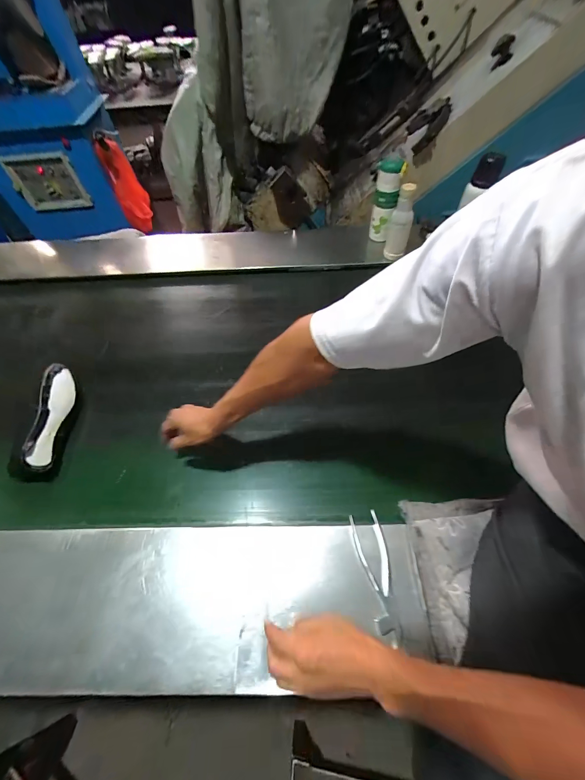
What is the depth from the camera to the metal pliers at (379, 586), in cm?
50.3
